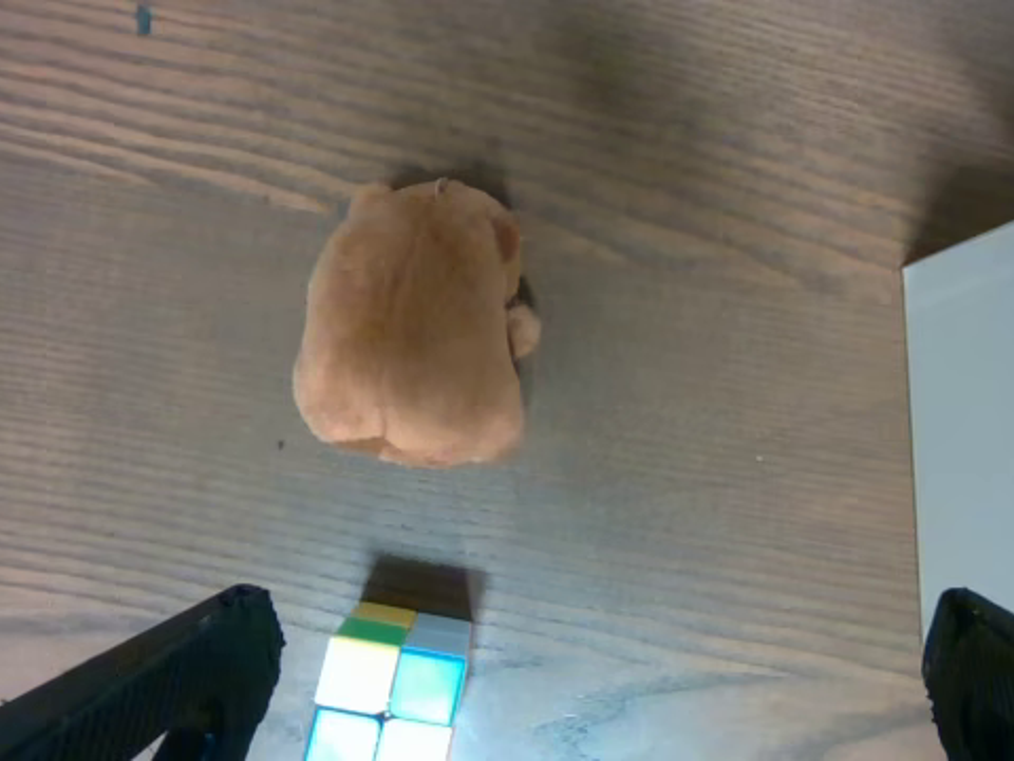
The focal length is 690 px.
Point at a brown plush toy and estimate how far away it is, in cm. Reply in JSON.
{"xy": [406, 390], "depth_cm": 22.8}
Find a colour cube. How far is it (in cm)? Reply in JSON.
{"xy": [391, 675], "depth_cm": 25.2}
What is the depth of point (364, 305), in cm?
22.4
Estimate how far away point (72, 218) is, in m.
0.29
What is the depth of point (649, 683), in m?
0.31
